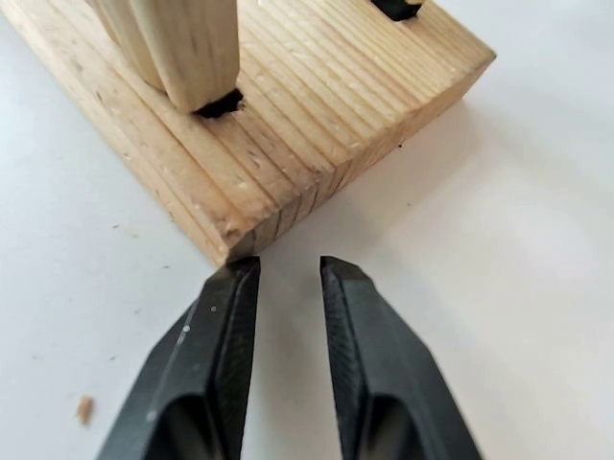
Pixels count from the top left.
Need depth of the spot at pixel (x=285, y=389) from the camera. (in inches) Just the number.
3.4
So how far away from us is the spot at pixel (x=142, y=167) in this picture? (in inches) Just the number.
3.8
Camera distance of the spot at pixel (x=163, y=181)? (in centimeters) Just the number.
9.0
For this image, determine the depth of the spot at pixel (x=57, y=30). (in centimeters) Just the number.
10.4
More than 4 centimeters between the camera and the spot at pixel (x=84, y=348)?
yes
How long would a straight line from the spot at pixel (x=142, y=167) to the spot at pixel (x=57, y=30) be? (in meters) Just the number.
0.065
